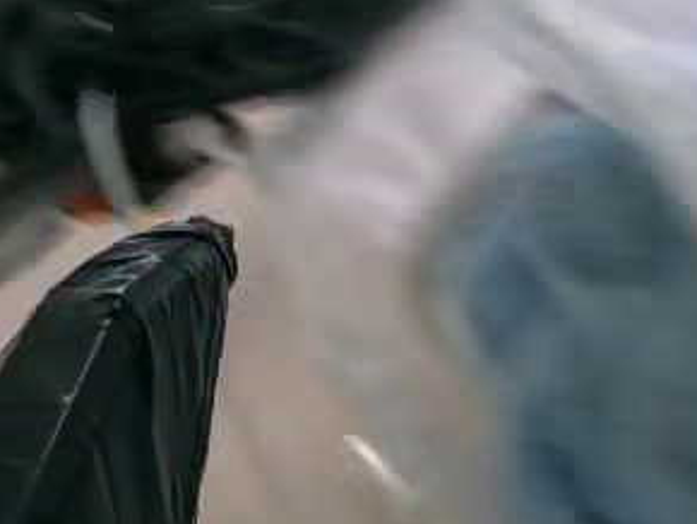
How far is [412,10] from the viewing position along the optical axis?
7.20 inches

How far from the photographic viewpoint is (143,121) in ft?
0.676

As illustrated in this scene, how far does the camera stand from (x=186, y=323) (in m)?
0.087

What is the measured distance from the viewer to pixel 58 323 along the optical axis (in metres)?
0.075

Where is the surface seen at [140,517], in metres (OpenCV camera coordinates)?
(-0.015, 0.019, 0.074)

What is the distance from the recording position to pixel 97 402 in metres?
0.068

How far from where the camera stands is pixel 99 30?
197 millimetres

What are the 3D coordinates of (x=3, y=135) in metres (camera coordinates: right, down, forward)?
(-0.081, -0.030, 0.225)

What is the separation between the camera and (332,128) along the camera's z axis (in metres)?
0.201

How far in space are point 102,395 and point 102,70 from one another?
147 millimetres

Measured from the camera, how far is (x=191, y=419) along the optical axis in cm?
8.7

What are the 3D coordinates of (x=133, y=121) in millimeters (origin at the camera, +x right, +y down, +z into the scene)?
(-46, -31, 205)

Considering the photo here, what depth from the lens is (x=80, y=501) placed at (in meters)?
0.064
